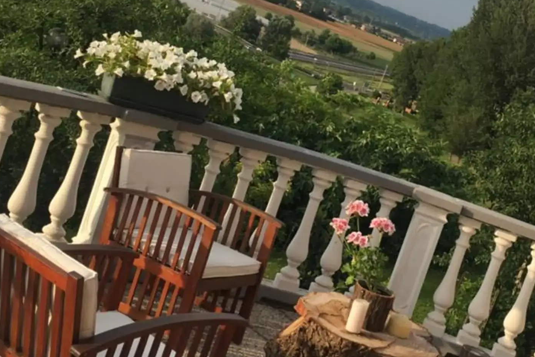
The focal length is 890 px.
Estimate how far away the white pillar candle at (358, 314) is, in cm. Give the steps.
Opposite edges: (361, 298), (352, 333)
Physical size ≈ 14.4 cm
Apparent size = √((361 − 352)² + (333 − 298)²) = 36 px
Distance = focal length × physical size / apparent size = 890 × 14.4 / 36 = 356.0 cm
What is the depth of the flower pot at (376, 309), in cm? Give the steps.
Opposite edges: (373, 286), (373, 332)
Physical size ≈ 18.8 cm
Apparent size = 332 − 286 = 46 px
Distance = focal length × physical size / apparent size = 890 × 18.8 / 46 = 363.7 cm
